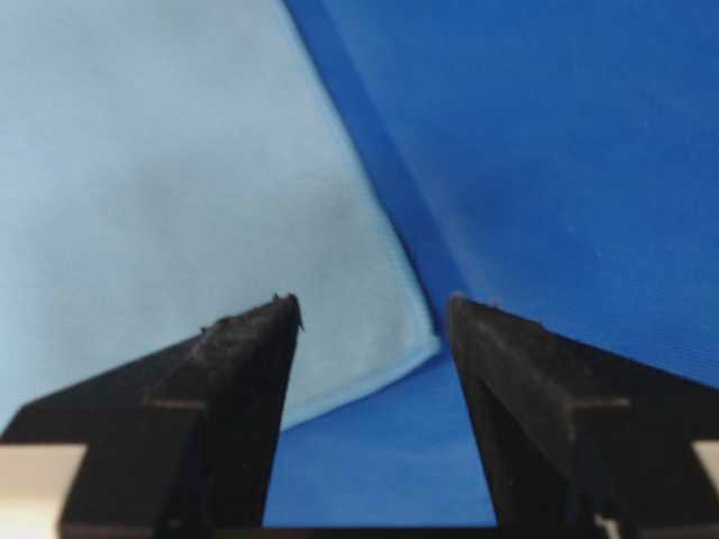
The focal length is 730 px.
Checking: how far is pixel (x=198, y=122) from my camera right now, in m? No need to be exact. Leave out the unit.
0.27
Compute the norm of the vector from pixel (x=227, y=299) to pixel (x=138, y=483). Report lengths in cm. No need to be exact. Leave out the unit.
17
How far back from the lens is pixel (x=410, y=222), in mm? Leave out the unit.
257
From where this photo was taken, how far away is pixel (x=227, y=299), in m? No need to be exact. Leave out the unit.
0.25
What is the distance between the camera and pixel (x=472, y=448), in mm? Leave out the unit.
238
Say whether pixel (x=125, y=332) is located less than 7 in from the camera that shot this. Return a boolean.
false
